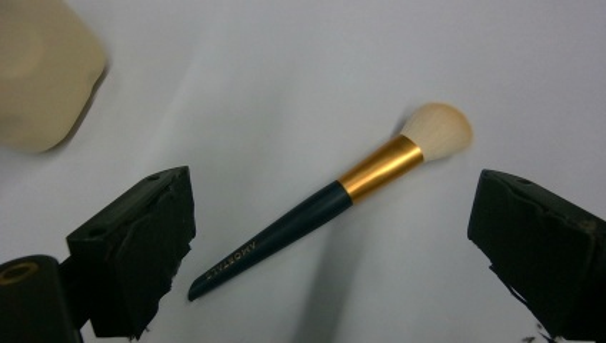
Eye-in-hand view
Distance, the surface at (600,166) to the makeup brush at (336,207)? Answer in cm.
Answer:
Just about 16.0 centimetres.
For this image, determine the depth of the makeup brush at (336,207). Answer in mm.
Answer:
164 millimetres or so.
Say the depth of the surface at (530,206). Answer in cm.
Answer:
It's roughly 7.1 centimetres from the lens.
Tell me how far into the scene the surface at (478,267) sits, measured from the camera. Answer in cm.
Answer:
I'd estimate 16.9 centimetres.
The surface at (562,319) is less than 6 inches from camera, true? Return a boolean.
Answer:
True
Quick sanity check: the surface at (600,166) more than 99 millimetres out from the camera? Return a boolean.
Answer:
True
